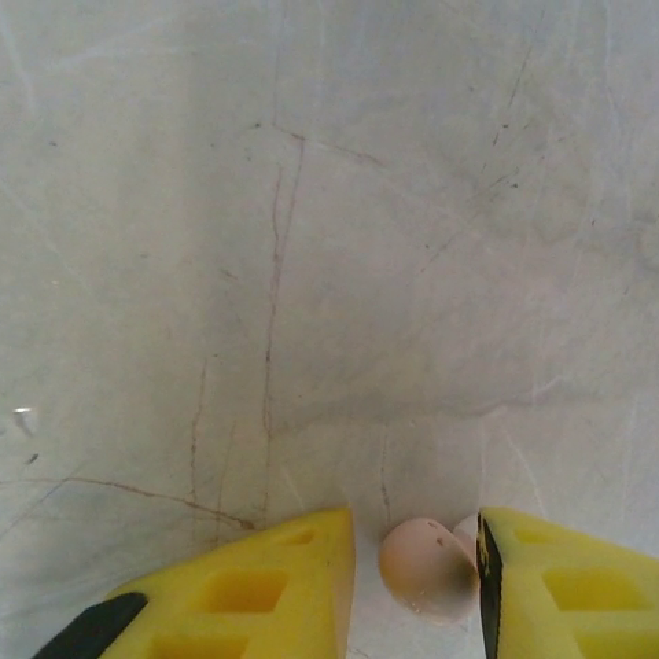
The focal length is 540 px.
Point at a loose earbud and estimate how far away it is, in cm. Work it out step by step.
Pixel: (424, 563)
Edges: (427, 518), (427, 615)
Span in pixels = 615 − 518 = 97 px
Actual span ≈ 1.6 cm
Depth = focal length × actual span ÷ span in pixels = 540 × 1.6 ÷ 97 = 8.9 cm
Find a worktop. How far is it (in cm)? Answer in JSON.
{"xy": [386, 206], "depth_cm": 7.5}
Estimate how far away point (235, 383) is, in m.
0.075
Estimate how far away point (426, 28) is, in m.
0.068
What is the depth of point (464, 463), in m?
0.099
